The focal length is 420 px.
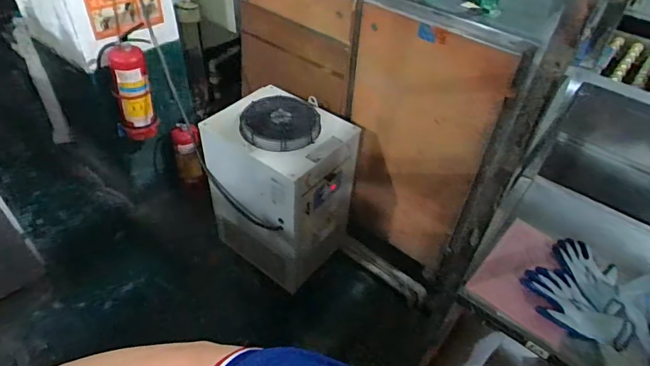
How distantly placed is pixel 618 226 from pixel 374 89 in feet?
2.916

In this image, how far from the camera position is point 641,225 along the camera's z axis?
4.029 ft

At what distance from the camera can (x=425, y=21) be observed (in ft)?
4.169

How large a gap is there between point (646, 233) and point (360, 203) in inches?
41.56

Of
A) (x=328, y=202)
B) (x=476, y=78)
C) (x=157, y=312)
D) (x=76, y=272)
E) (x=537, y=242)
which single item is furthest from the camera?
(x=76, y=272)

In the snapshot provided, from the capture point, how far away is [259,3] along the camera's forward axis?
5.565 feet

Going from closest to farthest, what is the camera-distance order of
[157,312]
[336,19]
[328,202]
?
[336,19], [328,202], [157,312]

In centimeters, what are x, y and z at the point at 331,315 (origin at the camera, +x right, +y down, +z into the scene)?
(3.2, 62.7, 196.6)

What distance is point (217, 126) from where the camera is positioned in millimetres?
1494

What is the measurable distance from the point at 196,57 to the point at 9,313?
1.500 metres

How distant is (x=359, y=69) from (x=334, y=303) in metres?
1.088

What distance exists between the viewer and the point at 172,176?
2.281m

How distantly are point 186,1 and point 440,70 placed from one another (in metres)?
1.338

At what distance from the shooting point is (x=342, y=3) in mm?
1462

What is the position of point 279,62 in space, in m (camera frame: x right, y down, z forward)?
(-0.195, -0.525, 1.809)

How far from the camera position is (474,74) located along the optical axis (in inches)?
50.06

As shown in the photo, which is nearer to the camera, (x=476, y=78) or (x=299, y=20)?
(x=476, y=78)

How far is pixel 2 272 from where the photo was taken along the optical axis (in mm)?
1654

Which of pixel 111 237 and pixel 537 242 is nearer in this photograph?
pixel 537 242

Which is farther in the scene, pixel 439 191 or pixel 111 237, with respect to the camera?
pixel 111 237

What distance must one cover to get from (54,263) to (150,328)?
73.6 centimetres

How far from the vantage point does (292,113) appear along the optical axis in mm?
1529

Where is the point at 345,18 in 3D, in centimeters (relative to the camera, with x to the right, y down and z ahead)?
(7.2, -58.5, 147.8)
